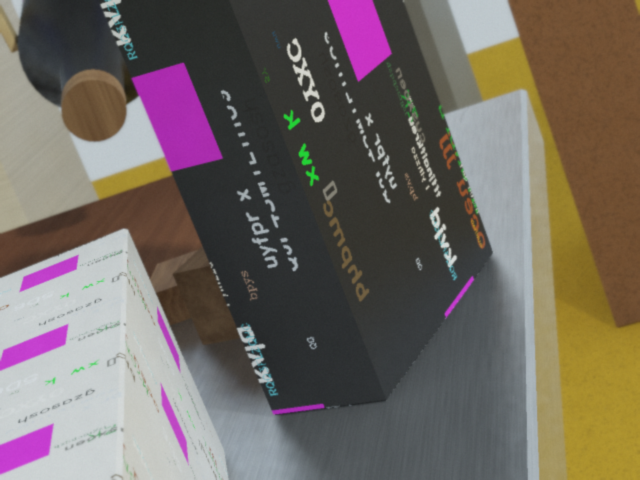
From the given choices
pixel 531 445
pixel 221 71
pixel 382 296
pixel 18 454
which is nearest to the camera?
pixel 18 454

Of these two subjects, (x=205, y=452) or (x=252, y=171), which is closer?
(x=205, y=452)

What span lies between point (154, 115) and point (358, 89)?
6.1cm

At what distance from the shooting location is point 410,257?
40.6 centimetres

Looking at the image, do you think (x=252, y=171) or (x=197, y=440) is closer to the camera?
(x=197, y=440)

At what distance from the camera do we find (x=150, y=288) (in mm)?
366

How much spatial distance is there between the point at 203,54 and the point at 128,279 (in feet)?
0.216

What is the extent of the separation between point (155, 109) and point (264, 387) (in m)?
0.084

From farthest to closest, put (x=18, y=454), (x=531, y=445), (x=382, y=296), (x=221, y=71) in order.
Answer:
(x=382, y=296) > (x=221, y=71) > (x=531, y=445) > (x=18, y=454)

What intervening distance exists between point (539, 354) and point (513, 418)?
4.8 cm

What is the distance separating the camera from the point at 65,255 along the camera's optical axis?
364 millimetres

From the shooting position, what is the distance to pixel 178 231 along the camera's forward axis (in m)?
0.634

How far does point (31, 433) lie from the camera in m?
0.249

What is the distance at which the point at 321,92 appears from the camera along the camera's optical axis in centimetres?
37.9

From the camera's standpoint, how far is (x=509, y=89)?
4.185 m

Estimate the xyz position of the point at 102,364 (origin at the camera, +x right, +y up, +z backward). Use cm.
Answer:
(-4.2, -2.4, -27.0)

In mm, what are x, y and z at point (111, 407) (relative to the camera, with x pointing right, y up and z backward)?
(-36, -29, -246)

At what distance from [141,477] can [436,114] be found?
22.7 cm

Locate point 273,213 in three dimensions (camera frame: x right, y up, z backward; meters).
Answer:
(-0.012, 0.007, -0.369)

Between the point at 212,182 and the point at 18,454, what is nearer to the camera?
the point at 18,454

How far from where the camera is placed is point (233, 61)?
35.5cm

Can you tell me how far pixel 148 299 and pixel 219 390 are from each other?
89 mm

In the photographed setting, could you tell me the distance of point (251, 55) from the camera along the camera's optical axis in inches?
13.86
